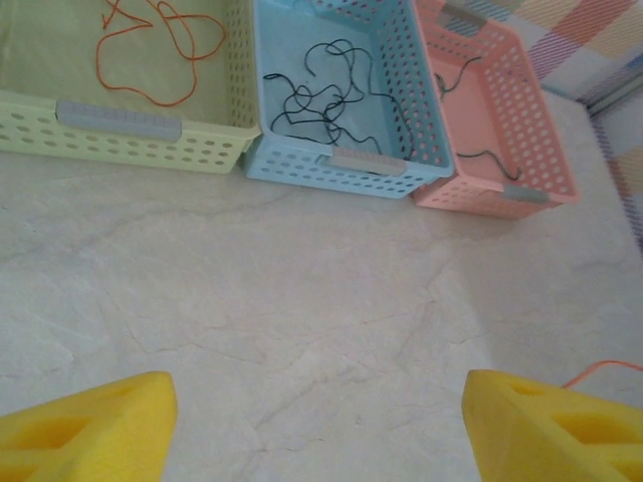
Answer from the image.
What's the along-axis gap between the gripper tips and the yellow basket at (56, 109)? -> Approx. 20.0 cm
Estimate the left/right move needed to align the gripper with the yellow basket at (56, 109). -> Left: 16.9 cm
